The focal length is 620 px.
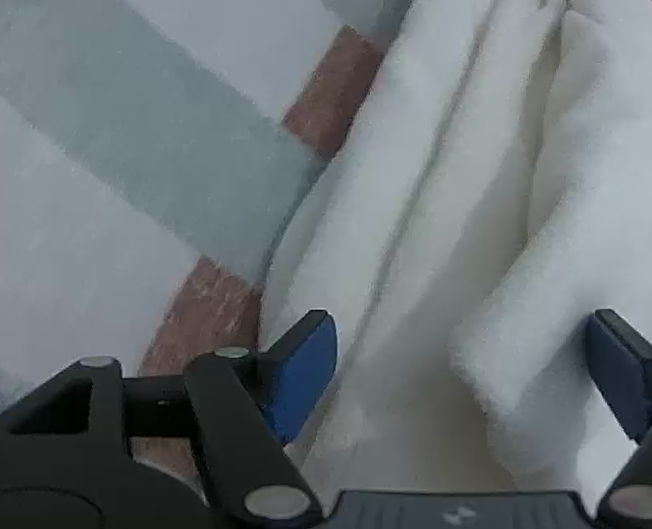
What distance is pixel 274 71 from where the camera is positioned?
22.7 centimetres

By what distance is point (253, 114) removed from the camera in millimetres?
216

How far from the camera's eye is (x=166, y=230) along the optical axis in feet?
0.61

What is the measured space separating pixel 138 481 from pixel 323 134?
179 millimetres

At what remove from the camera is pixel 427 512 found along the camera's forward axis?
66 millimetres

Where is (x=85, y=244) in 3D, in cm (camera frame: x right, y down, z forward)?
(-7.0, -0.4, 16.9)

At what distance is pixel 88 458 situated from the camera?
74 millimetres

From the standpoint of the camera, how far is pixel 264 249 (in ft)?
0.67

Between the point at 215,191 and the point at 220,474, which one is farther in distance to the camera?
the point at 215,191

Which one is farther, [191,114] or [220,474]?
[191,114]

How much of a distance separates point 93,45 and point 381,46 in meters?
0.13

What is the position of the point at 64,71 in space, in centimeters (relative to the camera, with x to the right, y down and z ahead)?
(-8.6, -5.7, 17.9)

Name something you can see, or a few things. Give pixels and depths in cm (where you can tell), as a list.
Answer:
- garment [530, 181]
- checked mat [34, 16]: 17.6 cm

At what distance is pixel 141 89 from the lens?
19.3 centimetres

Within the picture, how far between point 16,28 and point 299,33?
116 millimetres

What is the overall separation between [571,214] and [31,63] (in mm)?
169

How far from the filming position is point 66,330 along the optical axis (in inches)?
6.25
